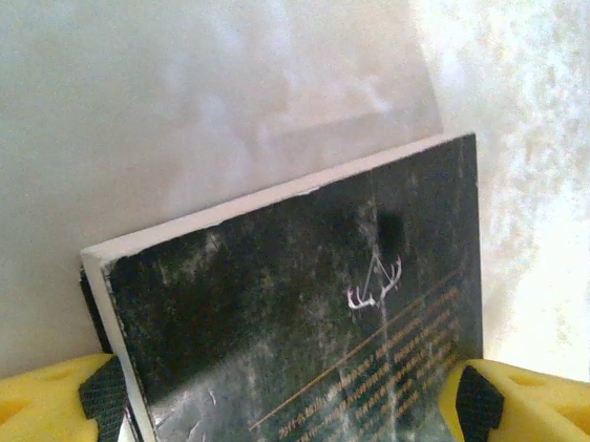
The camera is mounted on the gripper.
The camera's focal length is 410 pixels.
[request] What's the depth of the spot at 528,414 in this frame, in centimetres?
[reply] From the lens, the spot at 528,414 is about 6.9 centimeters away.
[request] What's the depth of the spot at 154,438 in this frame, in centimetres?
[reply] From the lens, the spot at 154,438 is about 8.5 centimeters away.
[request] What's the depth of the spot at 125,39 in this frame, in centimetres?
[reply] From the lens, the spot at 125,39 is about 8.7 centimeters away.
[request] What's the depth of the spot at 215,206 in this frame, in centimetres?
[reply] From the lens, the spot at 215,206 is about 10.6 centimeters away.
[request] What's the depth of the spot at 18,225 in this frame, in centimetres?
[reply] From the lens, the spot at 18,225 is about 7.8 centimeters away.
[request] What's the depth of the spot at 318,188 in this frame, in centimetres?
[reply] From the lens, the spot at 318,188 is about 10.8 centimeters away.
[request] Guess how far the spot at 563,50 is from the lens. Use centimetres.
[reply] The depth of the spot at 563,50 is 24.4 centimeters.
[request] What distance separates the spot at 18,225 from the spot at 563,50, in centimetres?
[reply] The segment joining the spot at 18,225 and the spot at 563,50 has a length of 28.7 centimeters.
